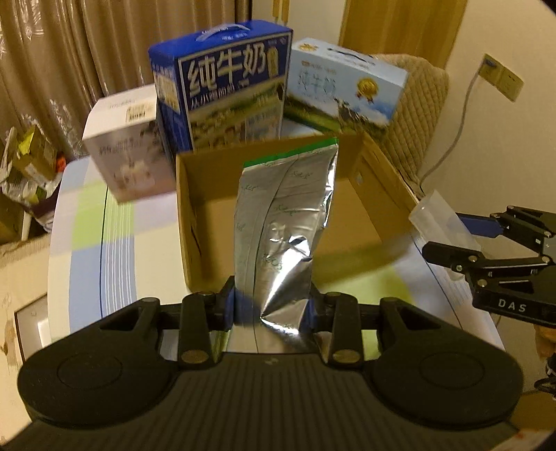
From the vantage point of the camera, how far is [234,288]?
0.409ft

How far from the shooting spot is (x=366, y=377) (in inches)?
2.04

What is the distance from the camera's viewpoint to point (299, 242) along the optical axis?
0.378 feet

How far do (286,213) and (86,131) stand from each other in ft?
1.26

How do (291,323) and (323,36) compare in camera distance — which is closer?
(291,323)

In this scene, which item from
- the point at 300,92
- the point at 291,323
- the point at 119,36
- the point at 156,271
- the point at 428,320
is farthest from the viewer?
the point at 119,36

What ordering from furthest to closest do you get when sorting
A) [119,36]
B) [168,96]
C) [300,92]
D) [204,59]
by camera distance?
[119,36]
[300,92]
[168,96]
[204,59]

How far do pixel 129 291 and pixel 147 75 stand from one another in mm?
1251

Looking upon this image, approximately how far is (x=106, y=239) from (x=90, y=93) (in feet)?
3.75

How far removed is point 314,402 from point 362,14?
76.5 centimetres

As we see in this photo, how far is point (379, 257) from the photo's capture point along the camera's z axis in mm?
389

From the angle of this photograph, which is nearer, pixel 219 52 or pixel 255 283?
pixel 255 283

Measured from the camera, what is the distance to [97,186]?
484 mm

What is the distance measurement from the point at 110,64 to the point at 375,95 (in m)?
1.25

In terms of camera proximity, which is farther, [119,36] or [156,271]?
[119,36]

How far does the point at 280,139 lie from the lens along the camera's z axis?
1.314 feet

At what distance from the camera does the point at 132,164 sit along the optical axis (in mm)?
389

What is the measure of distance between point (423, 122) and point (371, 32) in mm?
444

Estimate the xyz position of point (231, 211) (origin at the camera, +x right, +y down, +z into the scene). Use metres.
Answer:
(-0.072, -0.016, 0.465)

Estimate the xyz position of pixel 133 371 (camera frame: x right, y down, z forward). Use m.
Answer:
(-0.034, 0.037, 0.049)

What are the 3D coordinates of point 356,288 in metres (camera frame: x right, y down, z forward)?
(0.138, 0.111, 0.397)

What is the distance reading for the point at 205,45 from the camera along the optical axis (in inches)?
11.04

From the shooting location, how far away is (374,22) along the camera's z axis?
1.693 feet
